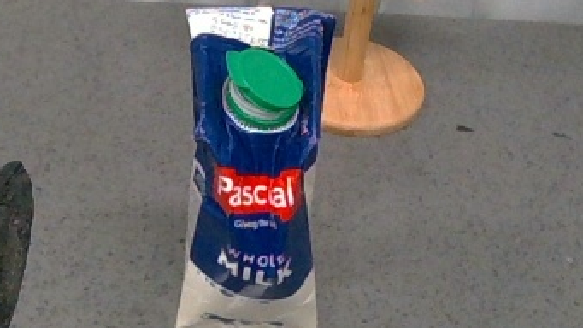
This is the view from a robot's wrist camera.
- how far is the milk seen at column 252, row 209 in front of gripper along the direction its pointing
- 4.9in or so.
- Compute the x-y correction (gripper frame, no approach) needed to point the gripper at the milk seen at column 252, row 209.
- Move the gripper 0.3in left and 4.6in down.
